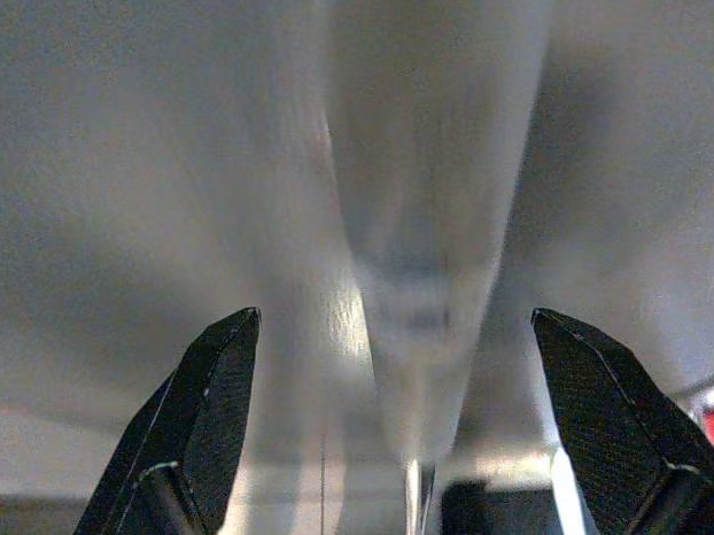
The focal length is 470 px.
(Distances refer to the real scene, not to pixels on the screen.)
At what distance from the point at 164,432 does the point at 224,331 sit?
0.087ft

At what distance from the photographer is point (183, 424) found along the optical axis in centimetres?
7.3

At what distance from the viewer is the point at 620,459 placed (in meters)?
0.08

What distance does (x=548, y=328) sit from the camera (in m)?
0.11

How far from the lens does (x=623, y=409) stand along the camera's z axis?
0.254 ft

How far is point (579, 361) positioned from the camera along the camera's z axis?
0.09 m

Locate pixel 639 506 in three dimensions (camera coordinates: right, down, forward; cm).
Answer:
(4.4, 3.7, 7.3)

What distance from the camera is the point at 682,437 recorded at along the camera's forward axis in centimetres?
6.9

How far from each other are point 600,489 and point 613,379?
2.0 centimetres

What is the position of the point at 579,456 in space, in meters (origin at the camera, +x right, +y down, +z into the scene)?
(0.043, 0.037, 0.092)

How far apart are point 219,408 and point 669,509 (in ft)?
0.24

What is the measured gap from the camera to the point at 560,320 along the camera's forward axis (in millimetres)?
102

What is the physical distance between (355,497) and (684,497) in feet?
2.47

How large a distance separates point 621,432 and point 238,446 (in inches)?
2.72

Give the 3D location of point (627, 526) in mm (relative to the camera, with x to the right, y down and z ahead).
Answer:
(44, 42, 76)

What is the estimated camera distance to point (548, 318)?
4.17 inches

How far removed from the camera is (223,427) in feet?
0.28
